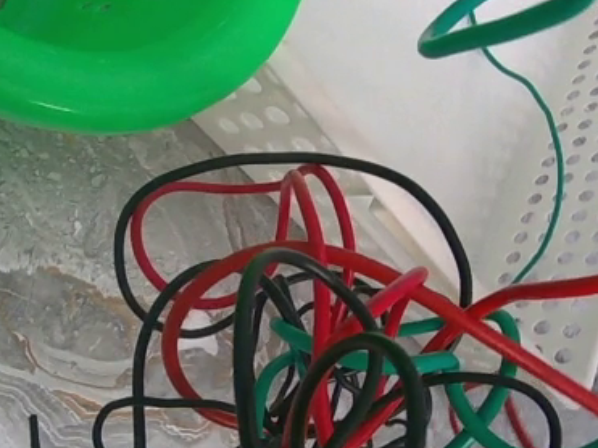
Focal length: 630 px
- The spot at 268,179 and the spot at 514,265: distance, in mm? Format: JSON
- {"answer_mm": 173}
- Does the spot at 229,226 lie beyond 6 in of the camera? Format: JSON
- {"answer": true}
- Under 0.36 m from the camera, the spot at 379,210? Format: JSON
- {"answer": true}
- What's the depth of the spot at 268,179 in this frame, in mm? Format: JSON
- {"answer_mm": 264}
